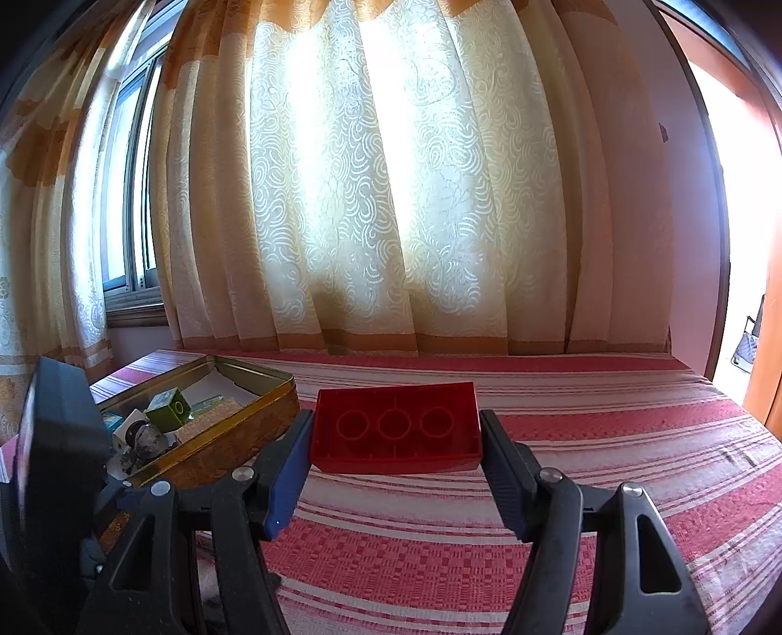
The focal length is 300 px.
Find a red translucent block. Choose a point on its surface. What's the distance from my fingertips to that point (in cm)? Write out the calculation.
Where the fingertips would meet: at (396, 419), depth ≈ 12.9 cm
Red translucent block: at (395, 428), depth ≈ 10.6 cm
Ahead = object depth - fingertip depth = 10.6 - 12.9 = -2.3 cm
Right of the fingertips ≈ -0.1 cm
Down from the fingertips ≈ -0.3 cm
Total distance = √(ahead² + right² + down²) = √((-2.3)² + (-0.1)² + (-0.3)²) = 2.3 cm
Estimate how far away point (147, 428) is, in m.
0.21
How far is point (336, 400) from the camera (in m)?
0.11
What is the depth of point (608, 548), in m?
0.05
